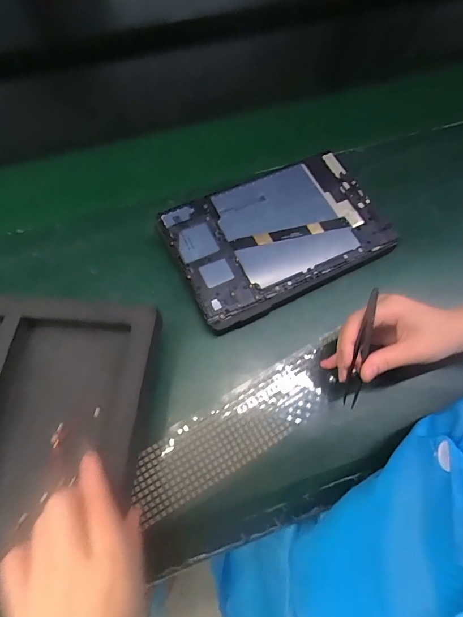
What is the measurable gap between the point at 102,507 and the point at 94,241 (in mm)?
289

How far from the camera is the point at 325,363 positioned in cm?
35.4

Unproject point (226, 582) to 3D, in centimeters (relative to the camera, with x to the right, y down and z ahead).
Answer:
(-0.5, 31.1, 38.8)

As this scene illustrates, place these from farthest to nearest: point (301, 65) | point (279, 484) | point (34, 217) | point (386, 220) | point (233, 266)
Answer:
point (301, 65) > point (386, 220) > point (34, 217) > point (233, 266) > point (279, 484)

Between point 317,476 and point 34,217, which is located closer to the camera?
point 317,476

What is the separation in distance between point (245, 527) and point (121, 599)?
0.14 metres

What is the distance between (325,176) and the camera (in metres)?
0.42

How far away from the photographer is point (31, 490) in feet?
0.86

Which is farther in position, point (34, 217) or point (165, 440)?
point (34, 217)

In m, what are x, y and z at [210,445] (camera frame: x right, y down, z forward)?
(-0.020, 0.130, 0.325)

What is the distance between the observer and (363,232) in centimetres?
39.2

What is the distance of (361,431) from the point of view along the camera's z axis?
338 millimetres

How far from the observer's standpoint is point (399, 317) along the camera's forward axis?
0.989 feet

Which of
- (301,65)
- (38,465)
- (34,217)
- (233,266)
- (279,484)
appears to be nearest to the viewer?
(38,465)

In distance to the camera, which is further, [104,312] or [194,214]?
[194,214]

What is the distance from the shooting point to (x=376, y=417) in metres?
0.34

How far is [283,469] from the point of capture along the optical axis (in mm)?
320

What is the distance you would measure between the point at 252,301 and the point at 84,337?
0.541 ft

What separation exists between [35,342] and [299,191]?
329 millimetres

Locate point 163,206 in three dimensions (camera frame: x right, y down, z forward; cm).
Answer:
(-8.4, -12.5, 42.1)

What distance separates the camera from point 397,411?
1.134 feet

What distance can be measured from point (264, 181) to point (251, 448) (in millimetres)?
304

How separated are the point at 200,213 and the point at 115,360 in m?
0.20
